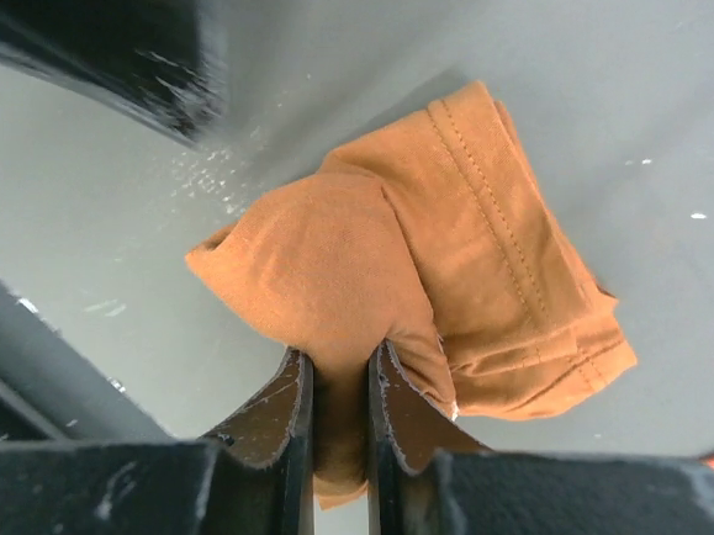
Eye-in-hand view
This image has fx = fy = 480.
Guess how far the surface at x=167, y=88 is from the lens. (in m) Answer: 0.104 metres
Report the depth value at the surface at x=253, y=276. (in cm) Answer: 12.1 centimetres
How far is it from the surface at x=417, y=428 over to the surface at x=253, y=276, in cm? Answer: 5.9 centimetres
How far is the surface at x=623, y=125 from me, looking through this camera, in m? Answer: 0.161 metres
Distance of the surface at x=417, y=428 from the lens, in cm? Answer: 8.1 centimetres
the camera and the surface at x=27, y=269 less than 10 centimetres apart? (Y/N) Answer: N
